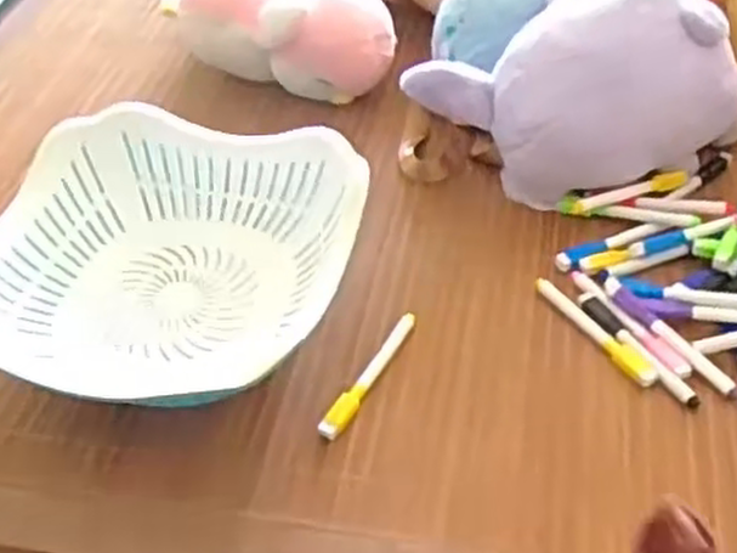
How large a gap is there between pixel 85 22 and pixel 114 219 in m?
0.39

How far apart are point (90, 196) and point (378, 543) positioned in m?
0.37

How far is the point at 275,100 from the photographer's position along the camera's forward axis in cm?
90.3

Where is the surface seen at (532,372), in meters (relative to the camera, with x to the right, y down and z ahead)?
(0.112, 0.065, 0.640)

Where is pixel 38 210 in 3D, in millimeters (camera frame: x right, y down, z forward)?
(-250, -50, 704)

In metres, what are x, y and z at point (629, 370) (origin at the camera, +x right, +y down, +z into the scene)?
(0.175, 0.062, 0.628)

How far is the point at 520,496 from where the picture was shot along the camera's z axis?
56.9 cm

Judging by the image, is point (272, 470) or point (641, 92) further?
point (641, 92)

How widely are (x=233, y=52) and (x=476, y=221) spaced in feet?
1.02

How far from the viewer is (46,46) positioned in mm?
1018

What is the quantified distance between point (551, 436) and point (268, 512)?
0.18m

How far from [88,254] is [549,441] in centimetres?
37.8

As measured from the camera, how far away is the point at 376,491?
1.901 ft

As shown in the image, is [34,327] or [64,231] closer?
[34,327]

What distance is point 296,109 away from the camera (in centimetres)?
88.5

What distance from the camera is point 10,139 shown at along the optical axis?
0.90 metres

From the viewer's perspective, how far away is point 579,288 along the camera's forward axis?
0.68 m

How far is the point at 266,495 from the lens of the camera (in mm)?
593

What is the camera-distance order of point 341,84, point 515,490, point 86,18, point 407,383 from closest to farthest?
point 515,490 → point 407,383 → point 341,84 → point 86,18

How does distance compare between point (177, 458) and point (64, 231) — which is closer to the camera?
point (177, 458)

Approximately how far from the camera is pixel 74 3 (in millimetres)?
1082

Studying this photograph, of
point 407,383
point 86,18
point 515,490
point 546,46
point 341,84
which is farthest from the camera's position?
point 86,18

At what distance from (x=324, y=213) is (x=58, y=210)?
206mm
